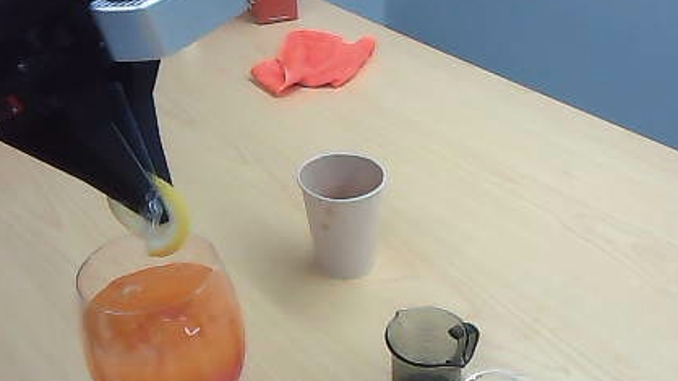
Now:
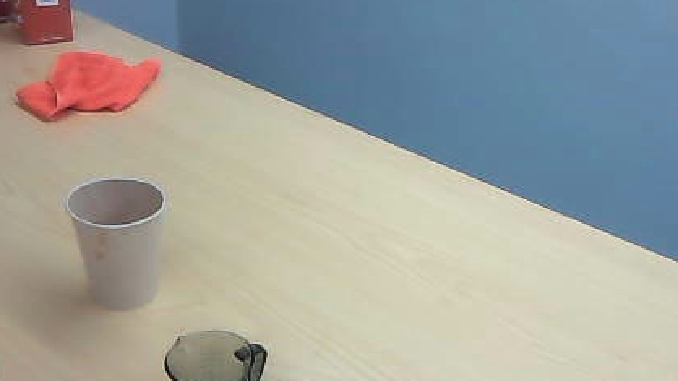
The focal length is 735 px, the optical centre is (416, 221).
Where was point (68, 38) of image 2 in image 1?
[294, 16]
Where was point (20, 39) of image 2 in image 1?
[252, 19]
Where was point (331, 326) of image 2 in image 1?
[542, 310]
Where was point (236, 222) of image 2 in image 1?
[446, 199]
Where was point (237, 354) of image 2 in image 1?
[451, 332]
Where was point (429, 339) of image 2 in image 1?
[646, 332]
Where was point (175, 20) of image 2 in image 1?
out of view
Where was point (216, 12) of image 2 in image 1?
out of view
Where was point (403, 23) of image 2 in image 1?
out of view
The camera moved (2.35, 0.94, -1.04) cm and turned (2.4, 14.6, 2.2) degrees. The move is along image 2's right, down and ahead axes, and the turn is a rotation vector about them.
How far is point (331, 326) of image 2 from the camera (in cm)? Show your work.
Same point in image 1: (542, 310)
Lens distortion: small
With the camera's turn undone = (542, 310) rotated by (-2.4, -14.6, -2.2) degrees = (357, 339)
Disparity in x = 357 - 331 = 26 px
Pixels from centre = 357 - 416 = -59 px
Depth = (focal length * move right - pixels from centre * move ahead) / disparity = (735 * 2.35 - (-59) * (-1.04)) / 26 = (1727.25 - 61.36) / 26 = 1665.89 / 26 = 64.1 cm
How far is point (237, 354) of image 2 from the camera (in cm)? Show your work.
Same point in image 1: (451, 332)
Lens distortion: small
With the camera's turn undone = (451, 332) rotated by (-2.4, -14.6, -2.2) degrees = (266, 369)
Disparity in x = 266 - 237 = 29 px
Pixels from centre = 266 - 416 = -150 px
Depth = (focal length * move right - pixels from centre * move ahead) / disparity = (735 * 2.35 - (-150) * (-1.04)) / 29 = (1727.25 - 156) / 29 = 1571.25 / 29 = 54.2 cm
